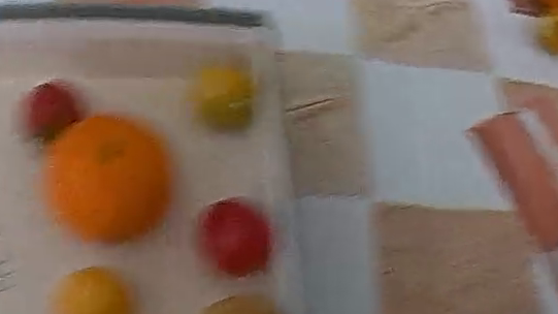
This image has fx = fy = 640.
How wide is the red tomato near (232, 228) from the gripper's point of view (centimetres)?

About 2.2 centimeters.

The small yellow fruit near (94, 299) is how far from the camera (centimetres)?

About 17.1 centimeters.

